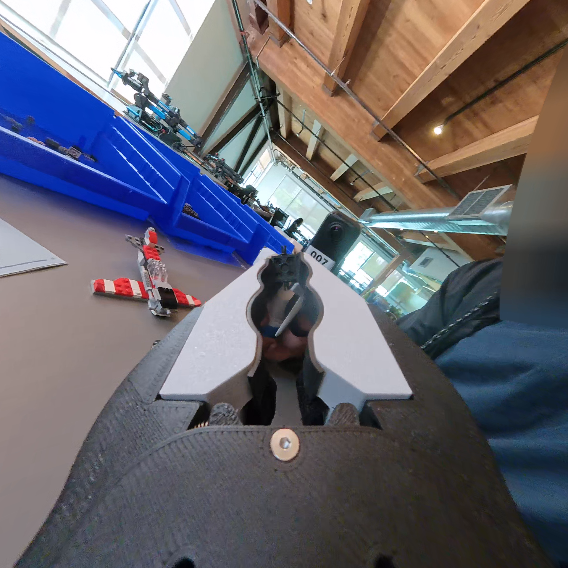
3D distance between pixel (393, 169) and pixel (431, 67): 205cm.
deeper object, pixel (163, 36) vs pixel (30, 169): Pixel (163, 36).
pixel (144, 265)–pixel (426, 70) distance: 380cm.
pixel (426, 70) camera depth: 267cm.
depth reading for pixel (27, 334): 15cm.
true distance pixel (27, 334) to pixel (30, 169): 23cm.
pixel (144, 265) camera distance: 27cm.
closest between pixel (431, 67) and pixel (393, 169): Pixel (431, 67).
